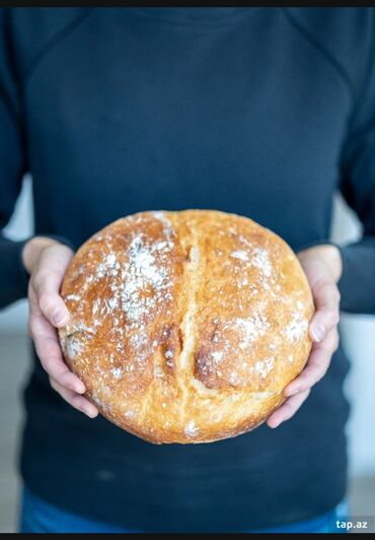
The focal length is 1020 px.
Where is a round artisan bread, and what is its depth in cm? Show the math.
Pixel: (186, 324)
Endpoints: (71, 318), (306, 330)
Apparent span = √((306 − 71)² + (330 − 318)²) = 235 px
Actual span ≈ 23.0 cm
Depth = focal length × actual span / apparent span = 1020 × 23.0 / 235 = 99.8 cm
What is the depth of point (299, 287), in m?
1.026
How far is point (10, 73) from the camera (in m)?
1.186
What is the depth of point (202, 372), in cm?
97.1
